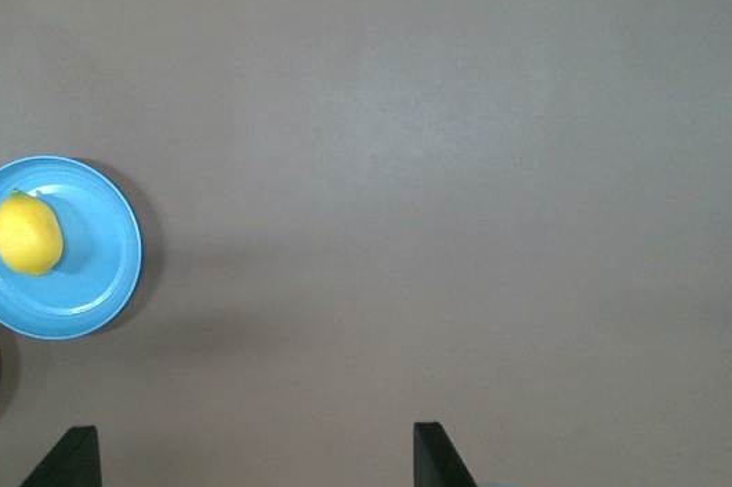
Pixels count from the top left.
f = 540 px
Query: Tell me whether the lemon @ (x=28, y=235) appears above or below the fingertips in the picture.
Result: Above
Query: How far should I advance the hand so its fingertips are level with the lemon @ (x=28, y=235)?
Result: 372 mm
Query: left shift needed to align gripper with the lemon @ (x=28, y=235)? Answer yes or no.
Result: Yes
